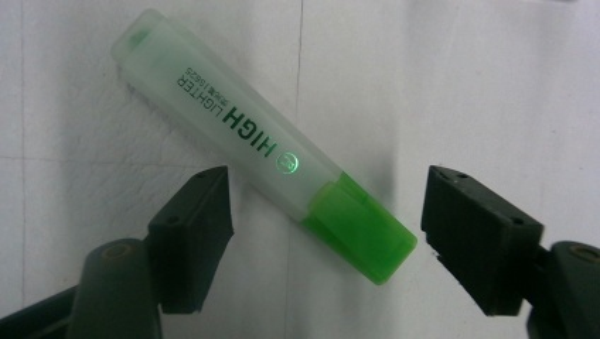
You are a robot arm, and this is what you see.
How far away from the viewer does the spot at (486,141) sit?
Answer:
Approximately 12.8cm
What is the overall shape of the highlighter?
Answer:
The highlighter is long and narrow, like a flattened bar.
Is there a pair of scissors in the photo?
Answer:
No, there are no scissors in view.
How far away from the viewer does the bright green cap at (362,228) sit?
Answer:
Approximately 10.9cm
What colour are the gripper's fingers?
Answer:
The gripper's fingers are black.
